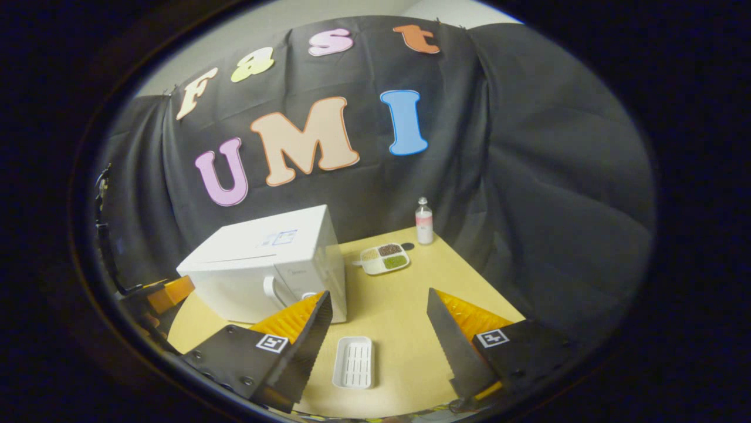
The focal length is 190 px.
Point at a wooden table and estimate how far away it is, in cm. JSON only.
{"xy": [399, 305], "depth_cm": 41.6}
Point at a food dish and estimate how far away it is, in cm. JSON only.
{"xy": [385, 258], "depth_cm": 60.2}
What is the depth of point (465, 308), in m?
0.100
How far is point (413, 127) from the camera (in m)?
0.618
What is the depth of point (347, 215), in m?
0.718
